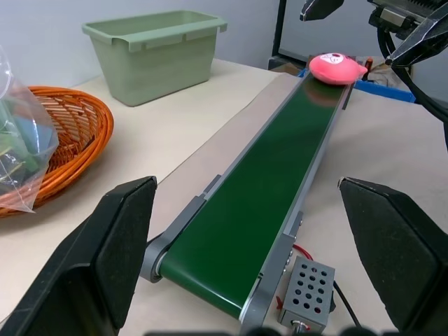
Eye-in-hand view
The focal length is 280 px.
How do the pink toy near x=335, y=67 and pixel x=387, y=232 compare, which is closer to the camera?
Answer:
pixel x=387, y=232
I'm trying to tell which is farther from the camera, pixel x=59, y=125 or pixel x=426, y=98.
Answer:
pixel x=59, y=125
Pixel x=15, y=178 is how far from the camera?
Answer:
around 28.5 cm
